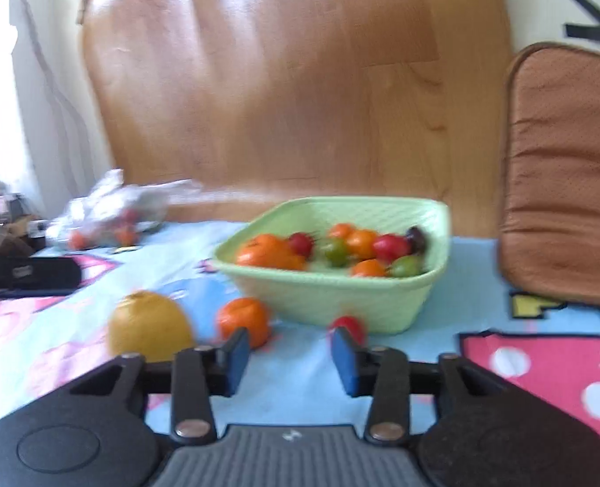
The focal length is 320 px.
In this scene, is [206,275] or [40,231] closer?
[206,275]

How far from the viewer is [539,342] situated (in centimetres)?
13.8

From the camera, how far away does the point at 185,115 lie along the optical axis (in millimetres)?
396

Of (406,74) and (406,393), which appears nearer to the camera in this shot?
(406,393)

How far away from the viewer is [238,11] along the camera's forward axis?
11.48 inches

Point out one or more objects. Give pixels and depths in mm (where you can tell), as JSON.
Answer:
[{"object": "blue cartoon cloth", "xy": [298, 371], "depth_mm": 158}, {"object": "little red tomato", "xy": [348, 324]}, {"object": "big yellow fruit", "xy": [148, 322], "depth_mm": 142}, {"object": "green basket", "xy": [342, 296], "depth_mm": 158}]

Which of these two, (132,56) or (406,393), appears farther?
(132,56)

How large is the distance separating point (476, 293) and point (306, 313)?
115mm

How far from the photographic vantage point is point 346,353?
9.5 centimetres

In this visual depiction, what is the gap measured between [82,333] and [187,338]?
0.406ft

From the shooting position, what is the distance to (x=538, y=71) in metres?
0.197

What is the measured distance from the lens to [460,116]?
261 millimetres

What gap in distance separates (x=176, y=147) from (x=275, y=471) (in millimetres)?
459

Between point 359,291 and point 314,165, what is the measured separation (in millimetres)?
230

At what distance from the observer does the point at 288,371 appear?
0.158m

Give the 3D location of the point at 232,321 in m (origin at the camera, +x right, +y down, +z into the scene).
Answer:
(-0.036, 0.042, 0.168)

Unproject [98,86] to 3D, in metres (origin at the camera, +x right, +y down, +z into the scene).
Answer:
(-0.341, -0.274, 0.435)

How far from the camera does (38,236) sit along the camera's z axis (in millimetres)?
394
